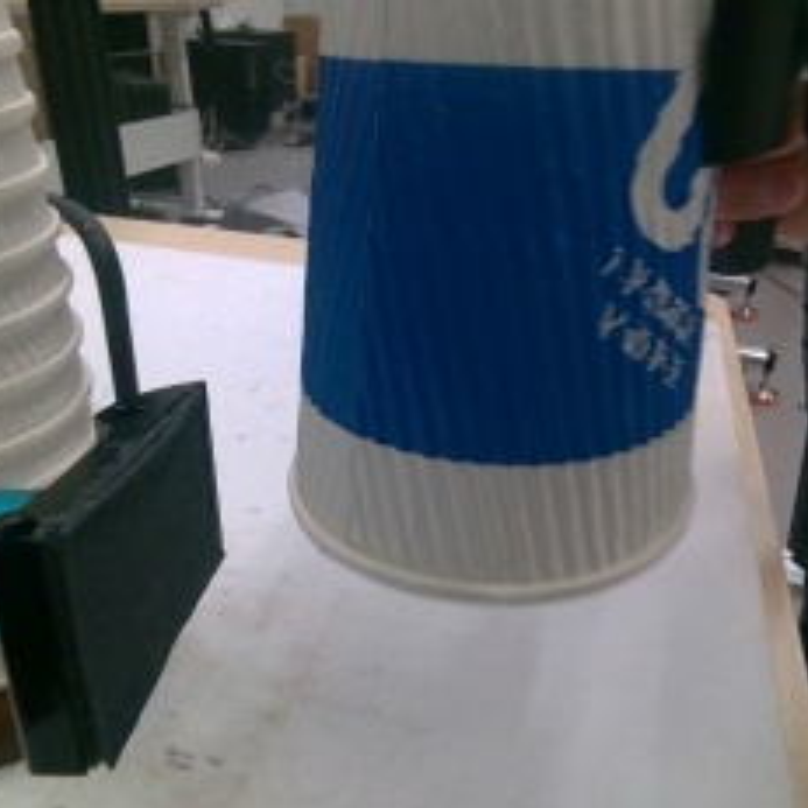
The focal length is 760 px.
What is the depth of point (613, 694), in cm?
22.9
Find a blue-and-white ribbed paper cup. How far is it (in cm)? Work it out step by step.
Position in the image: (491, 480)
Opposite edges: (308, 281), (702, 307)
Size in the image = √((702 - 308)² + (307 - 281)²) = 395 px
Physical size ≈ 5.7 cm
Distance from the camera = focal length · physical size / size in the image = 760 · 5.7 / 395 = 11.0 cm
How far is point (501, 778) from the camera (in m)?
0.203
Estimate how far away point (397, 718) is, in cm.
21.8
